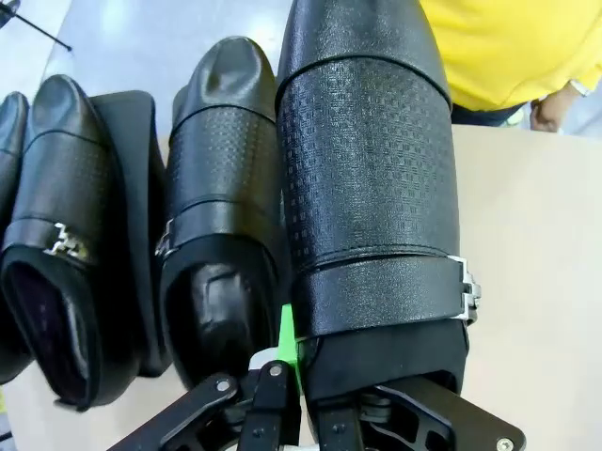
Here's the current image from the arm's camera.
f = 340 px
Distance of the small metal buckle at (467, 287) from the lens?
About 10 cm.
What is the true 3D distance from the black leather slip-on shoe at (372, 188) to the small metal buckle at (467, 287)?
About 4 cm.
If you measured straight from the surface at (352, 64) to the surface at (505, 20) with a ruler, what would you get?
About 31 cm.
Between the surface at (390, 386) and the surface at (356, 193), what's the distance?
About 6 cm.
